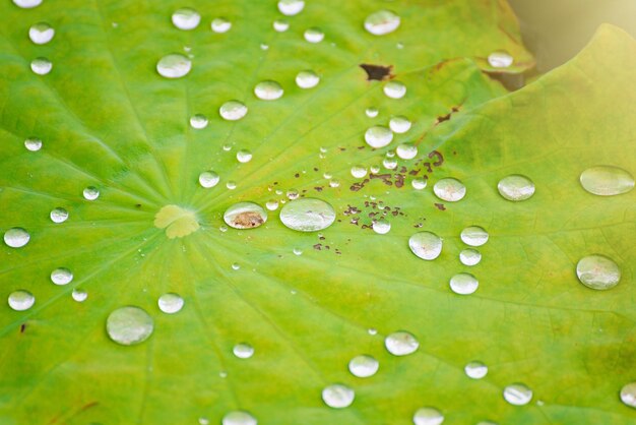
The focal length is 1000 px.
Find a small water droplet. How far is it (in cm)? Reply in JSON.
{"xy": [607, 180], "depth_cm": 22.6}
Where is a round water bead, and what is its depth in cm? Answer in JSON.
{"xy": [307, 215], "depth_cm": 22.5}
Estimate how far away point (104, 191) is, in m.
0.229
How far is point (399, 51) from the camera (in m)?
0.261
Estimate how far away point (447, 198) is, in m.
0.227
